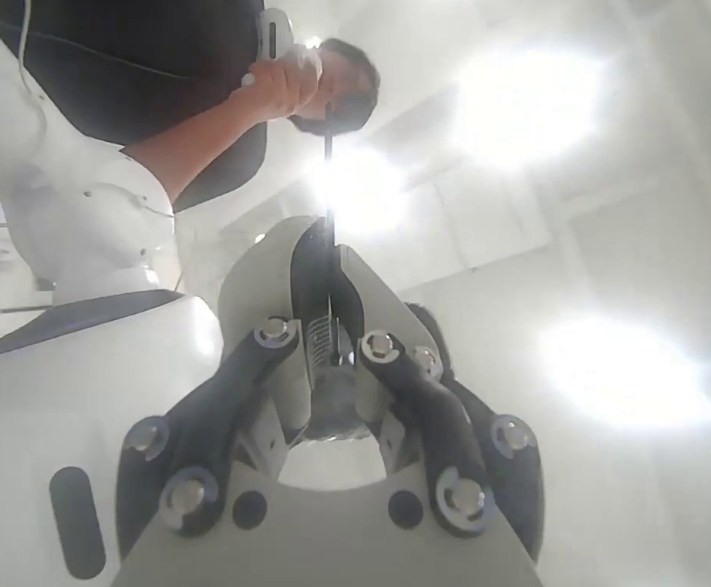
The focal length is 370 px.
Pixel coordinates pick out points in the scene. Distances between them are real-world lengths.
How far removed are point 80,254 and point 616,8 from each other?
4.913 metres

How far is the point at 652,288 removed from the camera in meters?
3.342

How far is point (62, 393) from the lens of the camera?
9.49 inches

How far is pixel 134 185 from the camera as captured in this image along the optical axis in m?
0.361

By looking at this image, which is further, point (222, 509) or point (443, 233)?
point (443, 233)

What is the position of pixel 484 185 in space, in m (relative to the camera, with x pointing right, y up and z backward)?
(1.508, 1.255, -4.263)

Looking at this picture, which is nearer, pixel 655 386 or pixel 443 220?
pixel 655 386

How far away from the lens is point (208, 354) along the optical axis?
1.149 ft

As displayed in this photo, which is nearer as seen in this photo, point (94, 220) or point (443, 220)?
point (94, 220)

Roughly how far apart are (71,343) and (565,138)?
462.7 centimetres

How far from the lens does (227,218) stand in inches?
176.76

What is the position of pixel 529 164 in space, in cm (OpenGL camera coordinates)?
(190.3, 140.0, -396.9)

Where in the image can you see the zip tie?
(329, 170)

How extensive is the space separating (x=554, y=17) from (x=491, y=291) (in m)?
2.964

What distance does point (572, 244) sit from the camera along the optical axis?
3743 millimetres

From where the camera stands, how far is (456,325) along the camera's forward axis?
166.46 inches

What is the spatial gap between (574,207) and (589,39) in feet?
5.648

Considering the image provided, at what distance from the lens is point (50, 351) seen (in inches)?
9.86
